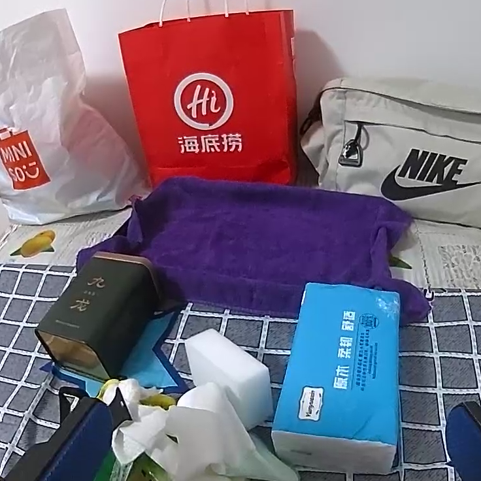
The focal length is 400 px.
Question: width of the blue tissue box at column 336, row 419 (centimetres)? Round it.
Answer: 8 cm.

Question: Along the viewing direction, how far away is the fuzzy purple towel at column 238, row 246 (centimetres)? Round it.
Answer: 51 cm.

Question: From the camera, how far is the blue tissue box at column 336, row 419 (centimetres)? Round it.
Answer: 26 cm.

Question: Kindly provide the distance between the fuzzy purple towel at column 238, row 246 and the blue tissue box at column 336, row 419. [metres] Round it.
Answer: 0.30 m.

